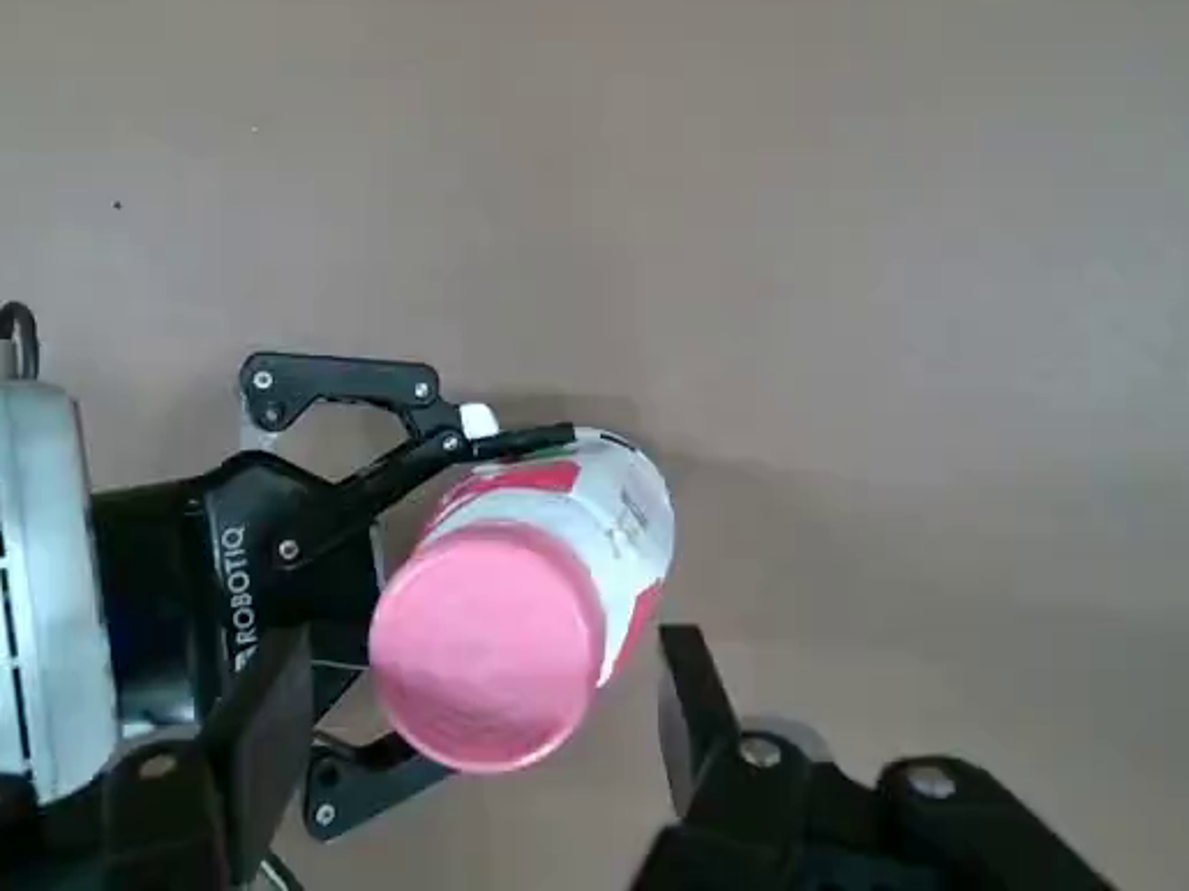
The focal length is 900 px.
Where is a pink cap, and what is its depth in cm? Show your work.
Pixel: (485, 626)
Edge pixels: (487, 522), (487, 772)
Span in the image = 772 − 522 = 250 px
True span ≈ 4.1 cm
Depth = focal length × true span / span in the image = 900 × 4.1 / 250 = 14.8 cm
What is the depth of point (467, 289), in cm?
35.4
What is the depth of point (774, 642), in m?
0.33
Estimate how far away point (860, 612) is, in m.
0.33
